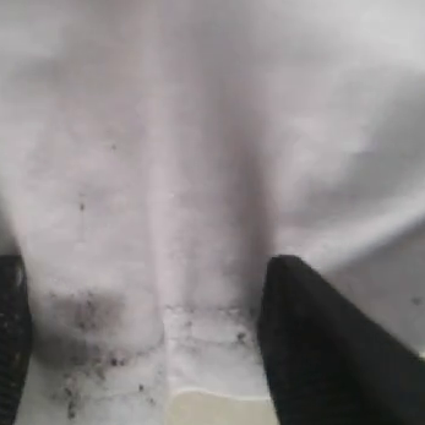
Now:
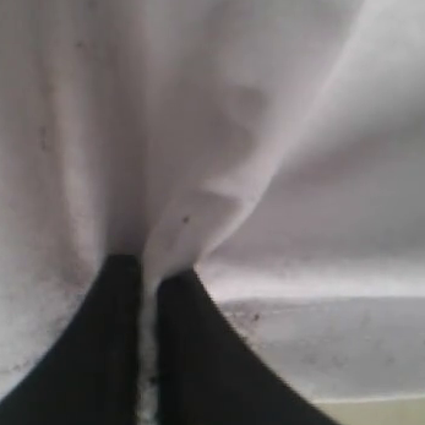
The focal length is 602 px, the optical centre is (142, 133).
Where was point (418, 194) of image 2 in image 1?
[211, 151]
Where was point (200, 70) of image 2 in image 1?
out of view
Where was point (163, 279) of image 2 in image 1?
on the gripper
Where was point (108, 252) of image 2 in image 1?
moved
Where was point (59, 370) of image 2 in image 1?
on the gripper
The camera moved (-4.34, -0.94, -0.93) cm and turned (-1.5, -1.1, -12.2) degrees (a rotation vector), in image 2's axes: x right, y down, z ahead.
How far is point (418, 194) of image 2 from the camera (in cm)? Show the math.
In image 1: (211, 151)
Lens distortion: small
Without the rotation = (211, 151) rotated by (1.5, 1.1, 12.2) degrees = (219, 151)
Disparity in x = 219 - 418 = -199 px
Pixels from centre = 219 - 142 = 77 px
Depth = (focal length * move right - pixels from centre * move ahead) / disparity = (602 * (-4.34) - 77 * (-0.93)) / (-199) = (-2612.68 - (-71.61)) / (-199) = -2541.07 / (-199) = 12.8 cm
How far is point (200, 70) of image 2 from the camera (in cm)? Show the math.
In image 1: out of view, so can't triangulate
Depth: about 11.5 cm
